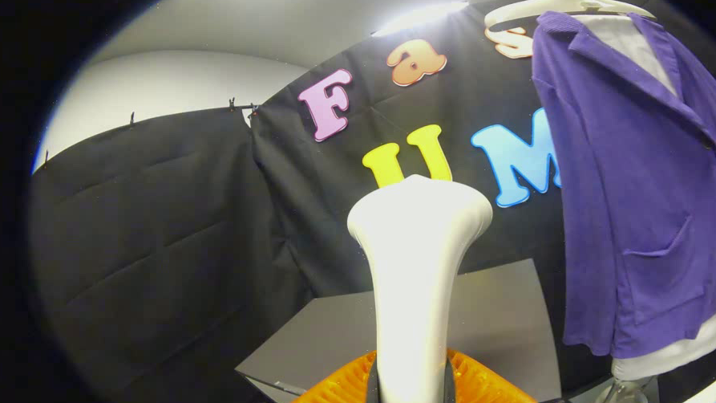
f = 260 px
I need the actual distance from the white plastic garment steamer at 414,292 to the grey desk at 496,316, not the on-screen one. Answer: about 0.240 metres
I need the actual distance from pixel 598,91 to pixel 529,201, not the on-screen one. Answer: about 0.584 metres
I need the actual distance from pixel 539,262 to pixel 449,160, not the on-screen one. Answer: about 0.483 metres
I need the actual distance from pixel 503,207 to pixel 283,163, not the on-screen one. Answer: about 0.891 metres
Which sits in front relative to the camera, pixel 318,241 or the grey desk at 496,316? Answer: the grey desk at 496,316
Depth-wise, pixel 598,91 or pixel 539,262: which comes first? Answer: pixel 598,91
